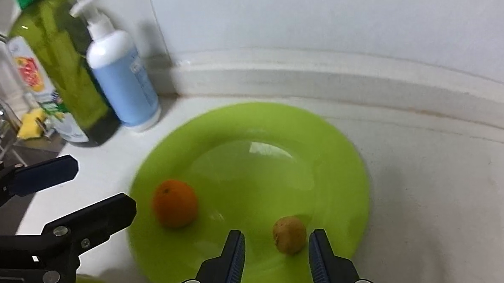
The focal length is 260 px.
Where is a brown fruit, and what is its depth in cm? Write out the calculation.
Position in the image: (288, 230)
Opposite edges: (289, 216), (289, 254)
Apparent span = 254 - 216 = 38 px
Real span ≈ 2.9 cm
Distance from the camera = focal length × real span / apparent span = 260 × 2.9 / 38 = 19.8 cm
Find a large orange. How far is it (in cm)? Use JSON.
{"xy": [175, 201], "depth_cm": 19.9}
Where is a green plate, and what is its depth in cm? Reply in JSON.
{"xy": [257, 163], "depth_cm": 25.4}
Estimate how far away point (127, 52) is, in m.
0.23
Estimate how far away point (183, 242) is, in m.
0.21
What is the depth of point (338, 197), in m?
0.21
